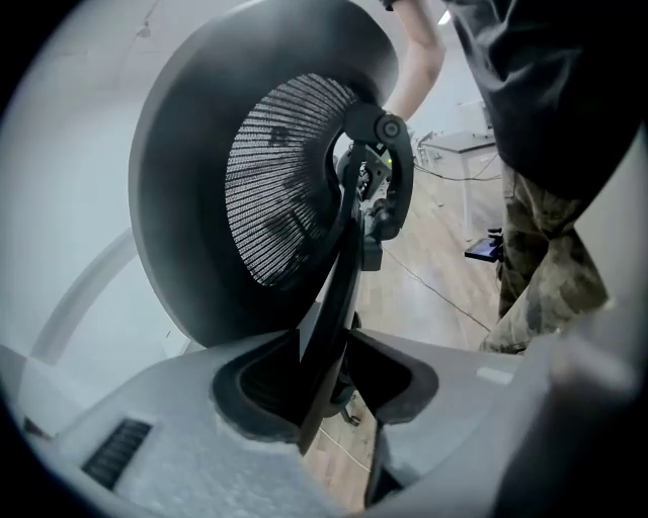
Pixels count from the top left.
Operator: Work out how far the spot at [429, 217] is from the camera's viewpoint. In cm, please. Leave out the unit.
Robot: 152.5
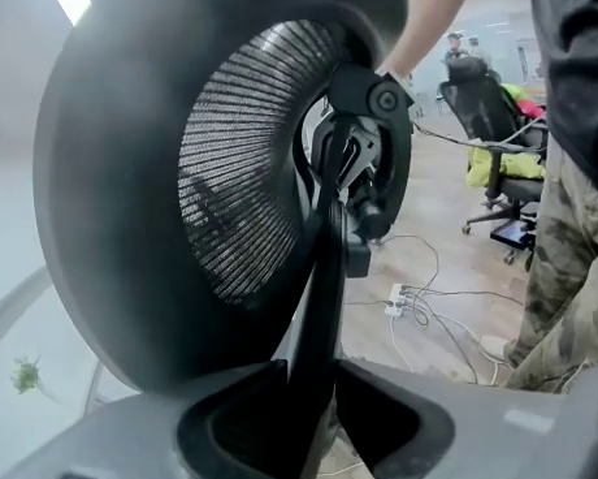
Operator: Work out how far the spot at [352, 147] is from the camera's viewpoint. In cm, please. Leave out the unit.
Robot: 30.3
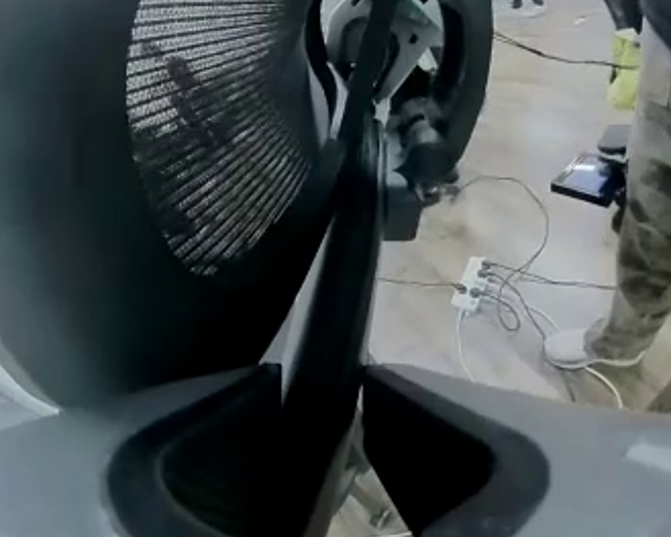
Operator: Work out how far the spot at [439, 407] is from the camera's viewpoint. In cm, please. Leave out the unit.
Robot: 8.2
